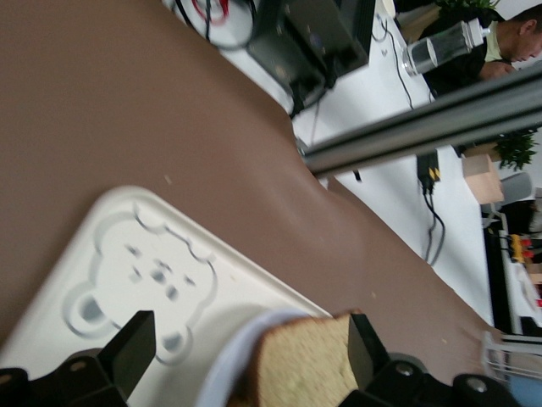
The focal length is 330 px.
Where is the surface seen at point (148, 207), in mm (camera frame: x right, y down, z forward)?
(-105, 0, 274)

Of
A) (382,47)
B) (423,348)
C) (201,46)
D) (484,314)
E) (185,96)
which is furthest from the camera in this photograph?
(484,314)

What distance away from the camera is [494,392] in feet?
0.303

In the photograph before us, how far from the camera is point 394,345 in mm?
569

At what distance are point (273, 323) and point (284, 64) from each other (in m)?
0.334

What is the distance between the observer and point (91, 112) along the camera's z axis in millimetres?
256

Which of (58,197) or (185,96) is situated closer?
(58,197)

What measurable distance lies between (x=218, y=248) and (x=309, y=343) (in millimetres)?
128

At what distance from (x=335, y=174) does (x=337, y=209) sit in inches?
3.27

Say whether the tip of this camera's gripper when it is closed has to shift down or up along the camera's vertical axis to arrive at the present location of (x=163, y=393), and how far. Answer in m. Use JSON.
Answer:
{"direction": "down", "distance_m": 0.084}

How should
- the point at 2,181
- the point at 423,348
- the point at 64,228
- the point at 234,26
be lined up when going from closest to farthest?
the point at 2,181
the point at 64,228
the point at 234,26
the point at 423,348

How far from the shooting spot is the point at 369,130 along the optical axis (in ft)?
1.288

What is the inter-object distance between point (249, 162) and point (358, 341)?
0.905ft

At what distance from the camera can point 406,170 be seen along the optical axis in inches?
31.99

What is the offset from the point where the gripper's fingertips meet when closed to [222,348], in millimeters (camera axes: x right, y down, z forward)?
(-38, 70, 142)

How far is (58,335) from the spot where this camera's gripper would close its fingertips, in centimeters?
13.9

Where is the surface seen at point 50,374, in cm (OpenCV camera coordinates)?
(-7.2, 5.4, 10.5)

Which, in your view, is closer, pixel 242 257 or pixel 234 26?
pixel 242 257

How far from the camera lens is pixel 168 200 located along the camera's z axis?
292 millimetres

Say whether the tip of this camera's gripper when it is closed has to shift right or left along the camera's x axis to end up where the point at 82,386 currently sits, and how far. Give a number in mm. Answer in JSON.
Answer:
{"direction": "left", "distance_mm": 45}

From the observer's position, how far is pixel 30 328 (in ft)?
0.659

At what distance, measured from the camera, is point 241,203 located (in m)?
0.358

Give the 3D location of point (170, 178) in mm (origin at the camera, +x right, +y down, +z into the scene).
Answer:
(-94, -26, 298)

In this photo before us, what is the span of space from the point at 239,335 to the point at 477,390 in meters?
0.220

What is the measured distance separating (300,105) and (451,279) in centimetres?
74.2

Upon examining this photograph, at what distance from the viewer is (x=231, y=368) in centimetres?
27.5

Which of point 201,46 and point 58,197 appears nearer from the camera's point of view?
point 58,197
